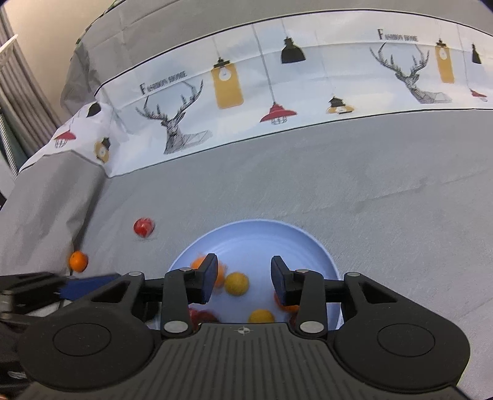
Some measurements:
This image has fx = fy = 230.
A grasp on the red fruit near (143, 227) requires a jaw opening of about 1.2 inches.
When the light blue plate near (255, 226) and the red fruit near (143, 227) are compared by distance to the camera, the closer is the light blue plate.
